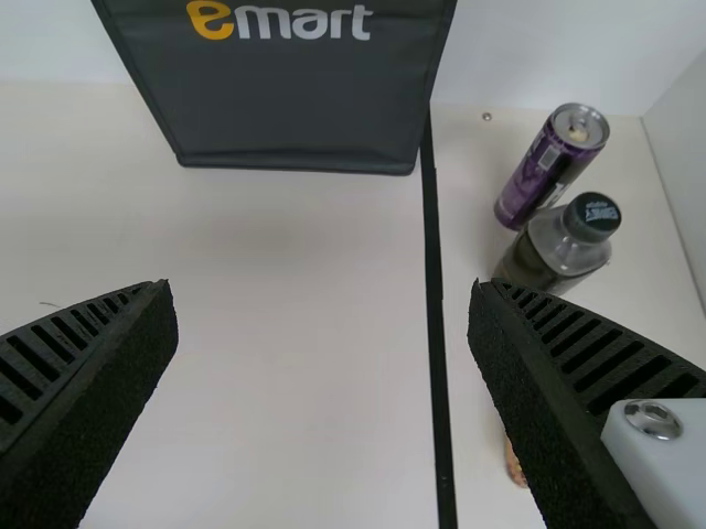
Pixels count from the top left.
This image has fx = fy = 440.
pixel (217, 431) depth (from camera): 40.6cm
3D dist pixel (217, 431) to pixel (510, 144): 49.3cm
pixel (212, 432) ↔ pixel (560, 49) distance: 58.3cm
